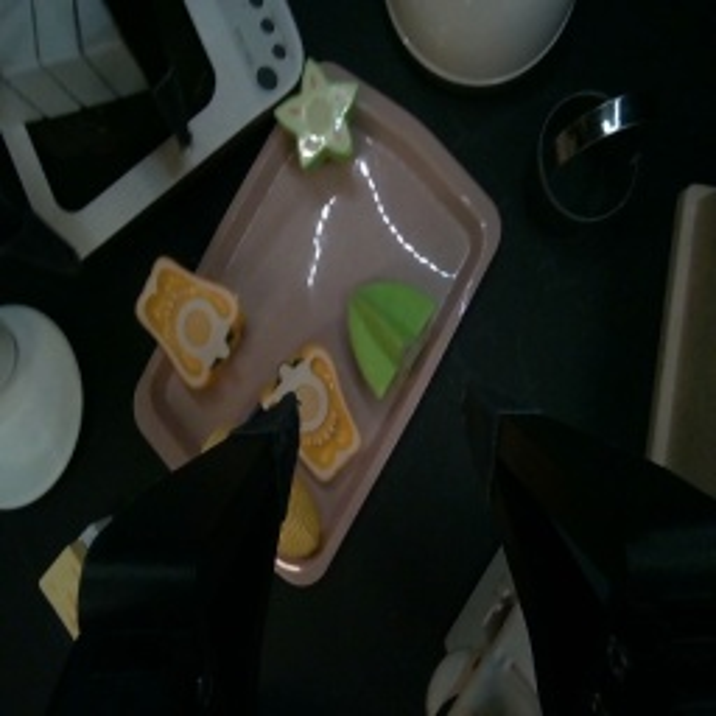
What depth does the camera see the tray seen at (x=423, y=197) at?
Approx. 10.9 inches.
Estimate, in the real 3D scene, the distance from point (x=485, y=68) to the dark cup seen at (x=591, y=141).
Approx. 3.1 inches.
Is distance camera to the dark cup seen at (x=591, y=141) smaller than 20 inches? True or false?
True.
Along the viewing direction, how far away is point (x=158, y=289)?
Approx. 10.0 inches.
